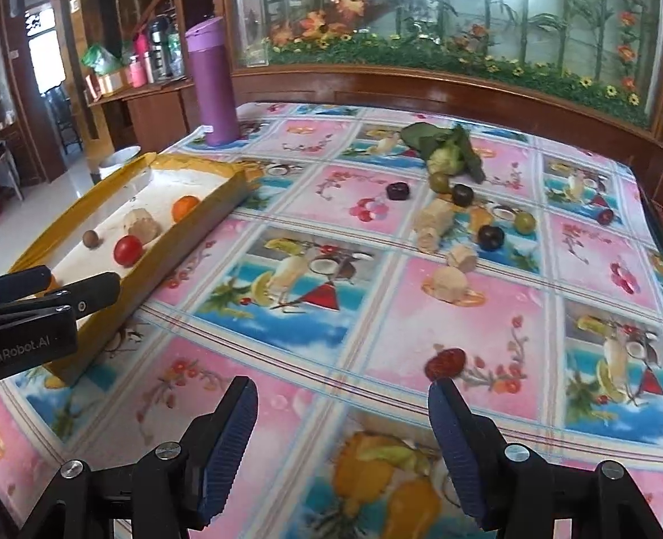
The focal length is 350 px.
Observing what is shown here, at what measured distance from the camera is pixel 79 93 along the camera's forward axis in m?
1.613

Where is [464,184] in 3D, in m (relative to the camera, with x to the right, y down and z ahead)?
(0.148, -0.097, 0.366)

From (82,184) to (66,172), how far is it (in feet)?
2.492

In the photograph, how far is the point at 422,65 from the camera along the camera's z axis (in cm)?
110.9

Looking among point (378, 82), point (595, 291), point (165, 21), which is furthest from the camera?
point (165, 21)

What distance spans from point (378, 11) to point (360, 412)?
4.495 ft

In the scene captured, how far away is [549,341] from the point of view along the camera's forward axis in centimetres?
22.6

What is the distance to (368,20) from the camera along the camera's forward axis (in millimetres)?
1087

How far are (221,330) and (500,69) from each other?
127.0 centimetres

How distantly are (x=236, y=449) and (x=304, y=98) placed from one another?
1.466 meters

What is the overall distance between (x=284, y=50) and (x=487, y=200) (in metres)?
1.269

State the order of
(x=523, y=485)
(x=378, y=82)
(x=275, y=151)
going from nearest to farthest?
(x=523, y=485)
(x=275, y=151)
(x=378, y=82)

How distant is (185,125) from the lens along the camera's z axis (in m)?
1.429

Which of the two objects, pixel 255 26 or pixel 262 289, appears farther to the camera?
pixel 255 26

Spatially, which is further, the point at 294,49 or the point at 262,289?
the point at 294,49

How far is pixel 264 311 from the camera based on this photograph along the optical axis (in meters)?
0.265

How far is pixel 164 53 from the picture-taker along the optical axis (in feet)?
4.715

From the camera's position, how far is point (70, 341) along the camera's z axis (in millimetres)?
110

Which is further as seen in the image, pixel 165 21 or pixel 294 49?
pixel 165 21

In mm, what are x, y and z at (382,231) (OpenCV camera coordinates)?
(49, -37, 332)

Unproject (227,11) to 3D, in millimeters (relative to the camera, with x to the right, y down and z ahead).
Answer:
(-449, -1123, 1156)

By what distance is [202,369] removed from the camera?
0.227 metres

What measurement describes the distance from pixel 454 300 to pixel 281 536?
206mm
